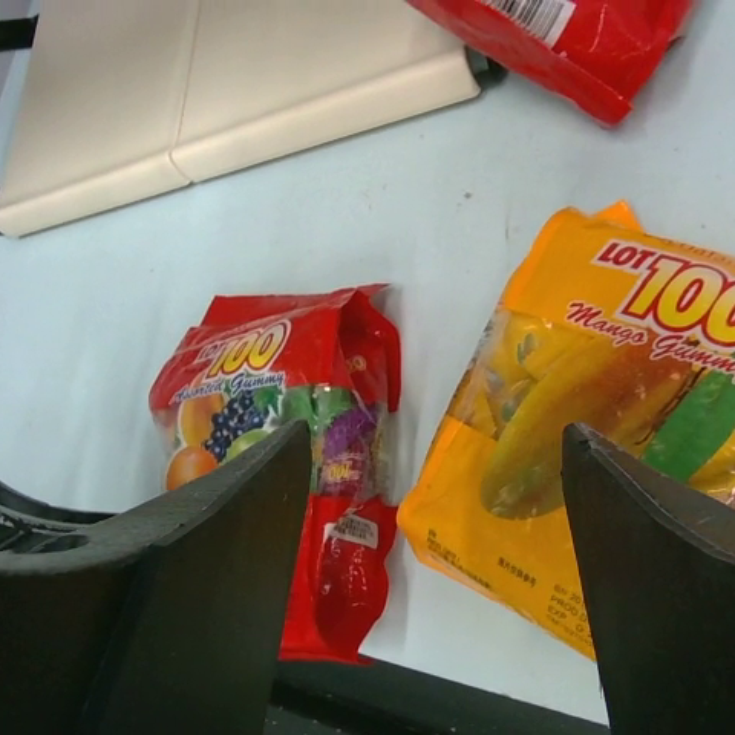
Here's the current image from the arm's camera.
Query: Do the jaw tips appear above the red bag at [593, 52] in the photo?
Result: No.
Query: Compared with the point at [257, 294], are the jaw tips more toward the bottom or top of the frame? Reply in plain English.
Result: The jaw tips are nearer the bottom of the frame than the point at [257, 294].
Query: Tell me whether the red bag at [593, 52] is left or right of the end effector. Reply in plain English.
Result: With the gripper as reference, the red bag at [593, 52] sits to the right.
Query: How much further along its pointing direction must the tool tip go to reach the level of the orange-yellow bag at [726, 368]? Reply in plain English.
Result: Measured along the approach axis, the fingertips are short of the orange-yellow bag at [726, 368] by 4.1 cm.
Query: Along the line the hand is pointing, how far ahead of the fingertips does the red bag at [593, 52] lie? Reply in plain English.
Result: The along-axis distance from the fingertips to the red bag at [593, 52] works out to 19.3 cm.
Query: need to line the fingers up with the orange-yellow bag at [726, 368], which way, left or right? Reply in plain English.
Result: To reach the orange-yellow bag at [726, 368], the hand has to go right.
